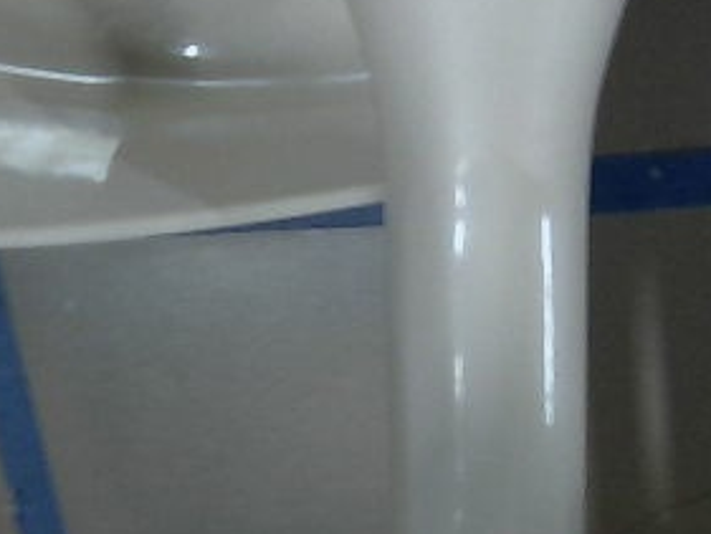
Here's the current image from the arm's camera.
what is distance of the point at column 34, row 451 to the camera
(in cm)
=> approximately 22.6 cm
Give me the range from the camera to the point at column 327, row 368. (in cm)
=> approximately 21.0 cm
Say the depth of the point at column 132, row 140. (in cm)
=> approximately 19.0 cm
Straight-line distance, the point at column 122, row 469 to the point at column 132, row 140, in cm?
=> approximately 6.9 cm
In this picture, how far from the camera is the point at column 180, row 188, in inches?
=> approximately 7.3 in
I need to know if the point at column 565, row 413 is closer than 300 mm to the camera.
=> yep
